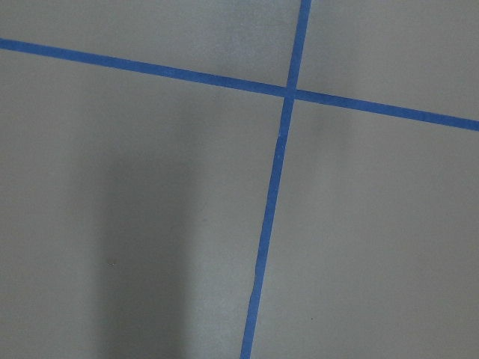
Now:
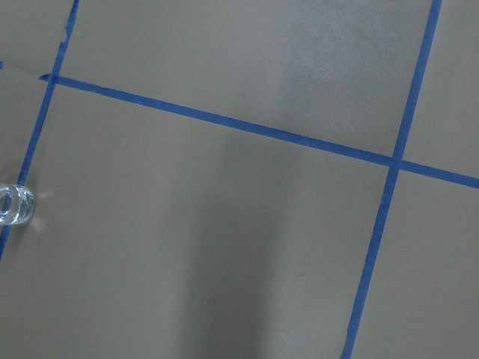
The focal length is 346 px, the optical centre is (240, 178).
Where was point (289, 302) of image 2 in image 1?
[194, 250]
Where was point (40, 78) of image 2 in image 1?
out of view
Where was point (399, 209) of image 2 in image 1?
[297, 140]
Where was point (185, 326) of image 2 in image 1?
[84, 291]
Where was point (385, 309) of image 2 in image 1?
[290, 243]
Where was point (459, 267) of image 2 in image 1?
[358, 192]
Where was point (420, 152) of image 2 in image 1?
[313, 80]
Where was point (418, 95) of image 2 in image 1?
[308, 19]
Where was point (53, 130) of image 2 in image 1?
out of view
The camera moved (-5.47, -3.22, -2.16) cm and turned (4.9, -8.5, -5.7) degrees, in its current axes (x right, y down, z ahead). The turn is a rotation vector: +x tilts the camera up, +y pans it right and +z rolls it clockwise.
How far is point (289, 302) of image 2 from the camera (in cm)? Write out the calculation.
Same point in image 1: (194, 250)
Lens distortion: small
Corrected for the turn = (194, 250) rotated by (-4.9, 8.5, 5.7) degrees = (237, 278)
Parallax in x = 237 − 289 = -52 px
Pixels from centre = 237 − 240 = -3 px
Depth = (focal length × move right − pixels from centre × move ahead) / parallax = (346 × (-5.47) − (-3) × (-2.16)) / (-52) = (-1892.62 − 6.48) / (-52) = -1899.1 / (-52) = 36.5 cm
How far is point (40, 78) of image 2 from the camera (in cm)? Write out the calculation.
Same point in image 1: out of view, so can't triangulate
Depth by eye ≈ 41.6 cm
